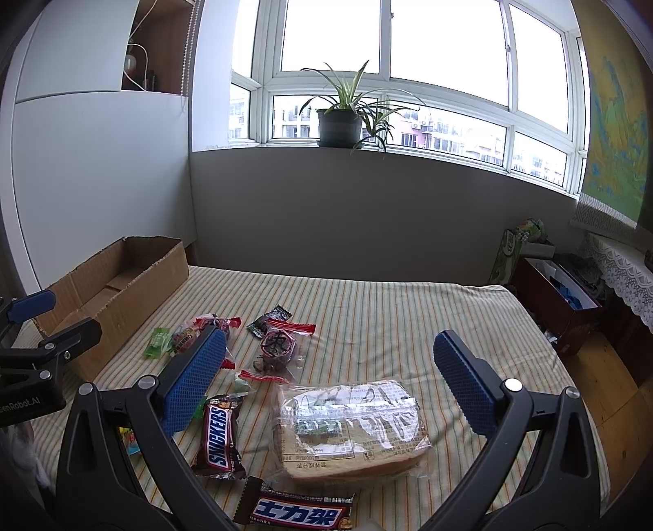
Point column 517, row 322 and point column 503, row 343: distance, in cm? 6.4 centimetres
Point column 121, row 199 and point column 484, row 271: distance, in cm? 113.7 centimetres
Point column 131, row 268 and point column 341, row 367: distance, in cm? 41.1 centimetres
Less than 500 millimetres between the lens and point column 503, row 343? yes
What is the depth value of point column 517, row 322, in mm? 279 millimetres
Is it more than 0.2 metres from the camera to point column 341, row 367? yes
